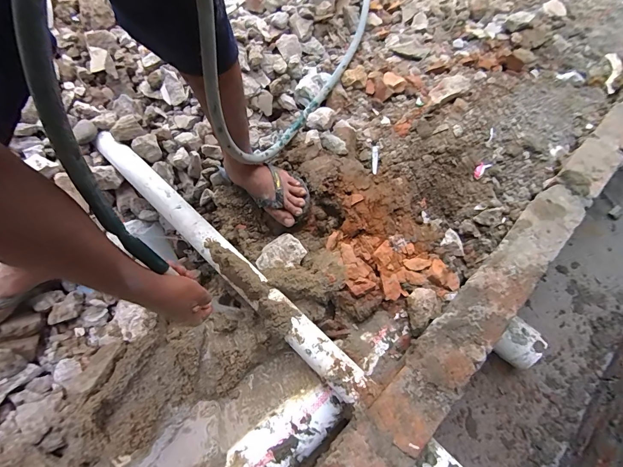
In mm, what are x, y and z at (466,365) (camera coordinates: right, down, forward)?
(260, 220, 577)

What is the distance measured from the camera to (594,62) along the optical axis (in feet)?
3.509

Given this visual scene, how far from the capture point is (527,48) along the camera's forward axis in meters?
1.042

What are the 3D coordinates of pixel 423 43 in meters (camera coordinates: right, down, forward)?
(0.343, -0.583, 1.062)

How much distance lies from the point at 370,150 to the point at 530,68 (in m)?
0.584

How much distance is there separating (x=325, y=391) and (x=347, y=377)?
0.071 meters

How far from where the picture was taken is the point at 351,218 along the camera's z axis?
758 millimetres

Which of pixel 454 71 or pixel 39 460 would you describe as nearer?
pixel 39 460

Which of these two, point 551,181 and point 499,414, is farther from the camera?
point 499,414

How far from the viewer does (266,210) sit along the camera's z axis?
0.770 meters

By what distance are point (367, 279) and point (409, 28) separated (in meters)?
0.870

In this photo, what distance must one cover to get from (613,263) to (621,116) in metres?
0.533

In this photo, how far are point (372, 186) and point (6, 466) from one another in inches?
32.33

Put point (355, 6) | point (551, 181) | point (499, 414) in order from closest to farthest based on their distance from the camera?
point (551, 181) → point (499, 414) → point (355, 6)

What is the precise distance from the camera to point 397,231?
0.799 metres

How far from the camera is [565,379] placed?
976mm

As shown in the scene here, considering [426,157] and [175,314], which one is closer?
[175,314]

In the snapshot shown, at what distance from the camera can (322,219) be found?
785mm

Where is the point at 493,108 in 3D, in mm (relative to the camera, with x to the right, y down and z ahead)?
(486, -333, 922)

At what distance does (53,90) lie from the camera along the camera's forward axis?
279 millimetres

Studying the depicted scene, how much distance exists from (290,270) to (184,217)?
0.836 ft

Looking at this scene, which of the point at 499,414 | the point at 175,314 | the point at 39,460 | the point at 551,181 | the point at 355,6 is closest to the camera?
the point at 175,314

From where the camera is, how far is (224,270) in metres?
0.665
